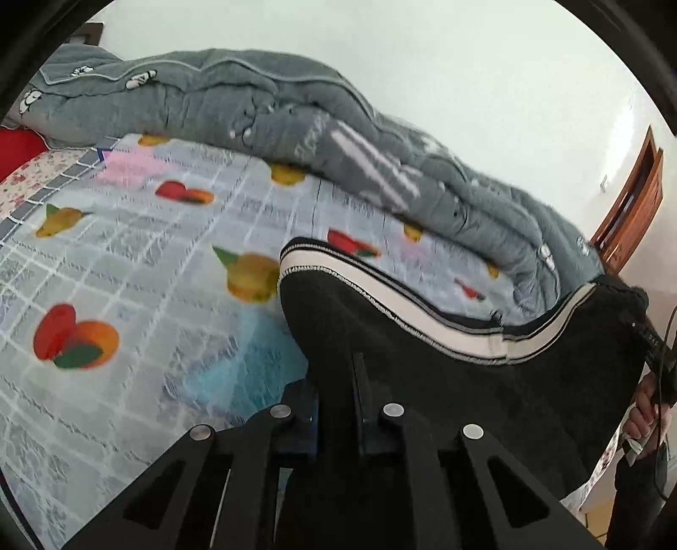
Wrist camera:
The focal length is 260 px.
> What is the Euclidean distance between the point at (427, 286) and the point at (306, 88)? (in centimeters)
Just about 39.4cm.
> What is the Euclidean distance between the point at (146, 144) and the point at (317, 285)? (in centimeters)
Just about 38.9cm.
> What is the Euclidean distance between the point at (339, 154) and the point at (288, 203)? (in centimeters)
Just about 11.2cm.
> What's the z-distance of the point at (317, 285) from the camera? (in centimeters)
The camera is 16.2cm from the point at (317, 285).
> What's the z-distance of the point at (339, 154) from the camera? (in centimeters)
Around 36.2cm.
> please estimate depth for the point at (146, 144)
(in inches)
11.1in or so.
